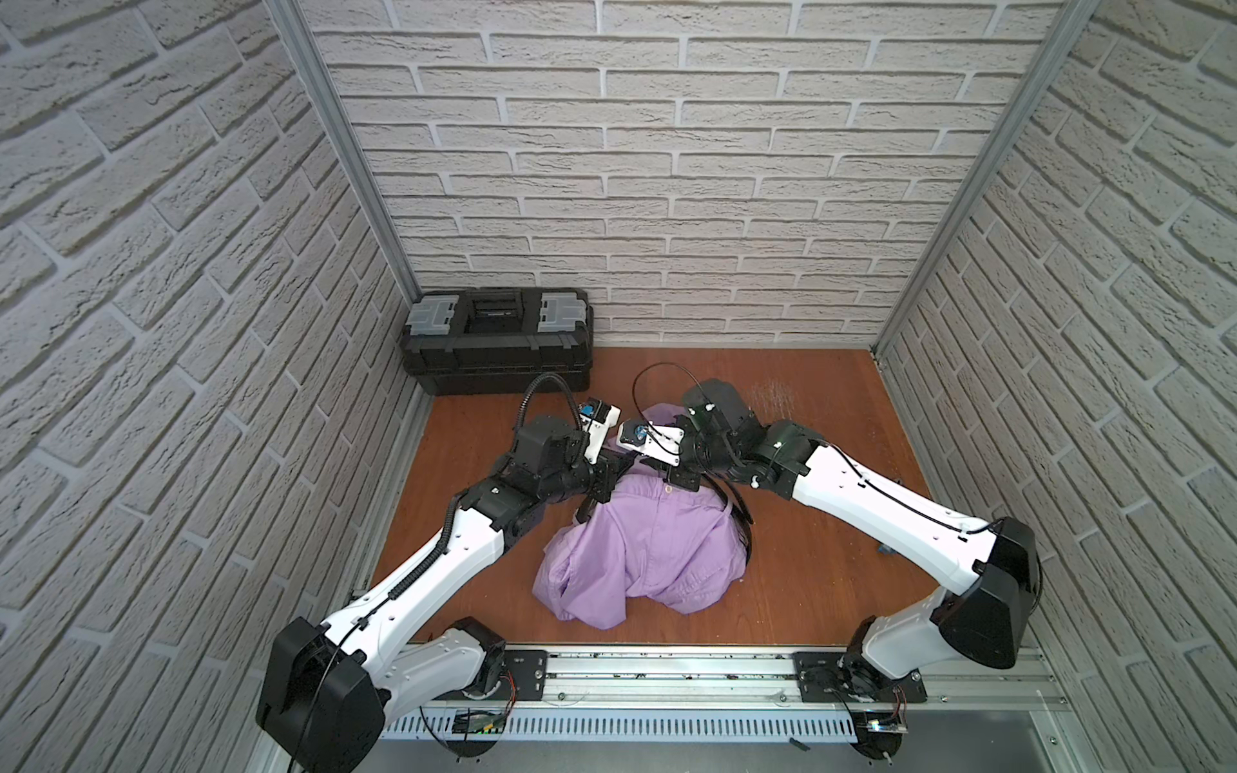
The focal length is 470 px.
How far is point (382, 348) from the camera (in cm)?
101.7
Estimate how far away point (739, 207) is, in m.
0.981
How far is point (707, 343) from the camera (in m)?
1.264
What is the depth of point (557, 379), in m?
0.633
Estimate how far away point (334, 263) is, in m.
0.850
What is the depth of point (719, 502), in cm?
78.7
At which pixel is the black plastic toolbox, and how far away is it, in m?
(455, 341), 0.995 m
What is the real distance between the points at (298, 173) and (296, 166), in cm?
1.1
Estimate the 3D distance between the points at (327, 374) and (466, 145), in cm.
49.2
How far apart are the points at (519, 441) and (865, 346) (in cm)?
104.2
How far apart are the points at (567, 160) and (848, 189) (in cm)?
56.9
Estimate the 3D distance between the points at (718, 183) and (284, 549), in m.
1.002
